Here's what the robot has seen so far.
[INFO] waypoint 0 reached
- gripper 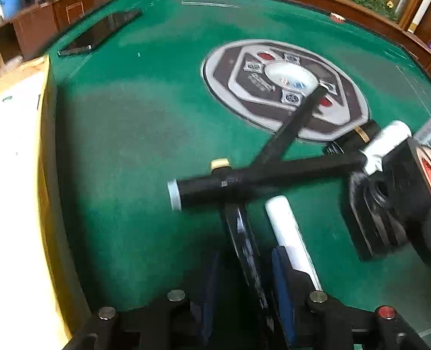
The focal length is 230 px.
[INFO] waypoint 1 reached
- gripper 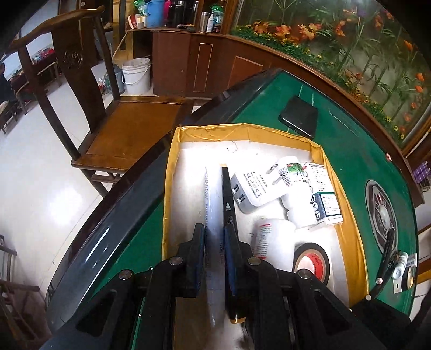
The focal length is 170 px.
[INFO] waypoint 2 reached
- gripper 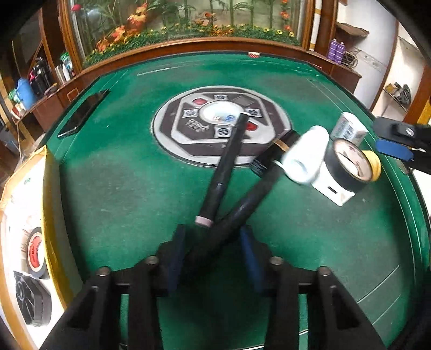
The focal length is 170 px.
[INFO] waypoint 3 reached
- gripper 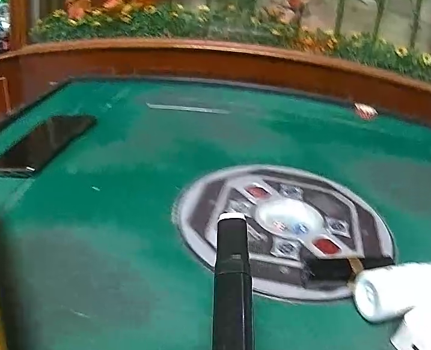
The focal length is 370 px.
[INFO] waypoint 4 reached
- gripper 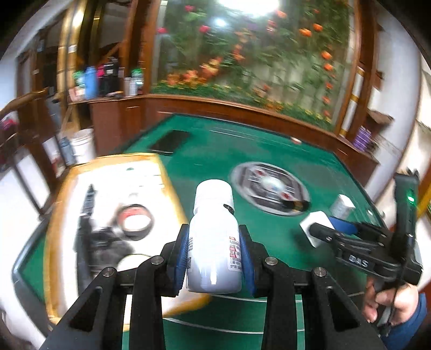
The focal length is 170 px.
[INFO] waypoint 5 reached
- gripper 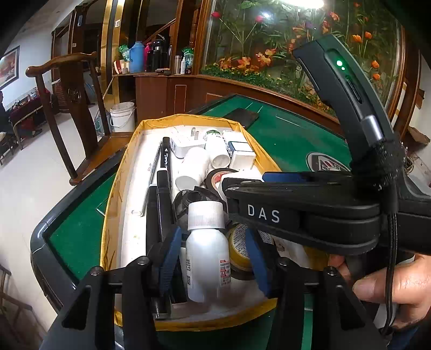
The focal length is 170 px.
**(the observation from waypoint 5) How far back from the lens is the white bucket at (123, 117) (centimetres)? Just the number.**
149.9

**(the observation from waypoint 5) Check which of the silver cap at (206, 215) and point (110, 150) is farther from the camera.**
point (110, 150)

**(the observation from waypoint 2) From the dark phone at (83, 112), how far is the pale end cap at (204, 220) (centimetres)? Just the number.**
33.9

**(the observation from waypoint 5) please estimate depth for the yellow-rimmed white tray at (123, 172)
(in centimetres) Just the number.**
16.6

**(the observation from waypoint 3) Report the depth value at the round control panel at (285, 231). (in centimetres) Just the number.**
29.6

